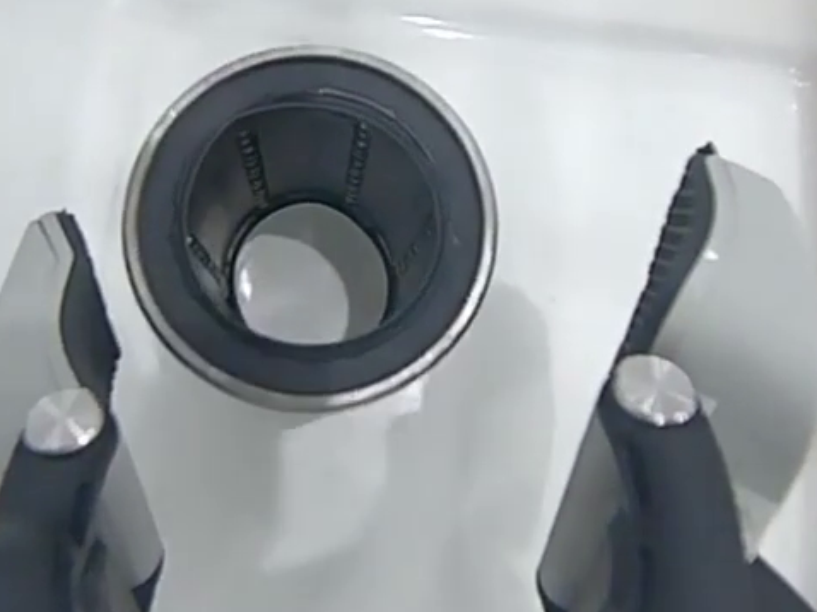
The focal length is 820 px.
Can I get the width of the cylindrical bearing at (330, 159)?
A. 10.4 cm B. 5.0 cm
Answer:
B. 5.0 cm
